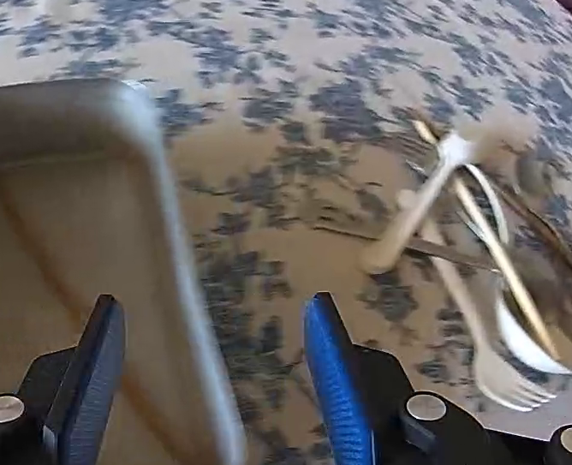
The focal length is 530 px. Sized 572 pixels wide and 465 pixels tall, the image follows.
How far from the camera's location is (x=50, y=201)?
257 mm

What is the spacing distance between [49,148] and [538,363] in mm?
280

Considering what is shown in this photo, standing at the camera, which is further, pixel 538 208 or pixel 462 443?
pixel 538 208

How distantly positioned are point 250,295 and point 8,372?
0.388ft

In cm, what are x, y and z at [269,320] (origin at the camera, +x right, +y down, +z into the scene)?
(-0.7, 4.2, 24.6)

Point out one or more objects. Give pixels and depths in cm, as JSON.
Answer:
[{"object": "white fork", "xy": [496, 368], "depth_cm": 24.9}, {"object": "grey metal tray", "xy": [140, 265], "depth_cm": 24.8}]

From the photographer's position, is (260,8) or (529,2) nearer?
(260,8)

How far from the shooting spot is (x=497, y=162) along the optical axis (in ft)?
1.161

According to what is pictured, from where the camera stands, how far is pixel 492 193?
29.6cm

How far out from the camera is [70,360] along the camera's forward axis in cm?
9.0

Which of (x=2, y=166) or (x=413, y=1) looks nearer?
(x=2, y=166)

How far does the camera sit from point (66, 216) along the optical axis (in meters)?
0.255

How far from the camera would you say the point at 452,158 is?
309 mm

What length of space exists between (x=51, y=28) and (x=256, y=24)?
16.4cm

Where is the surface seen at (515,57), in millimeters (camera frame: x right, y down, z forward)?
(229, -163, 462)

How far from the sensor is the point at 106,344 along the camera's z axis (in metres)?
0.100

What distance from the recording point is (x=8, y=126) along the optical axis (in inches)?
9.69

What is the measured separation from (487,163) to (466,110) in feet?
0.188
